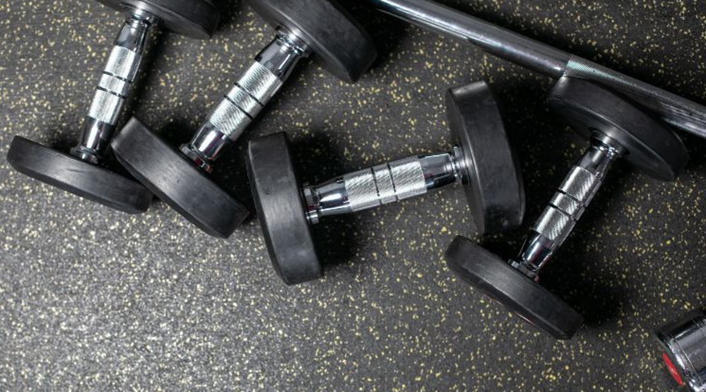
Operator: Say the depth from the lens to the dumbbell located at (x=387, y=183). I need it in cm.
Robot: 94.5
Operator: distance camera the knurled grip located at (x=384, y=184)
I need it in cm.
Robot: 94.5
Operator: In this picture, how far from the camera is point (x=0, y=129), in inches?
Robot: 39.6
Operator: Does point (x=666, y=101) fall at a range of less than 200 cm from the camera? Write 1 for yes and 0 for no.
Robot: 1
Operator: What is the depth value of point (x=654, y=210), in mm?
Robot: 1020
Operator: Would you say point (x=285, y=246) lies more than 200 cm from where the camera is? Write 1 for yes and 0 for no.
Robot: 0
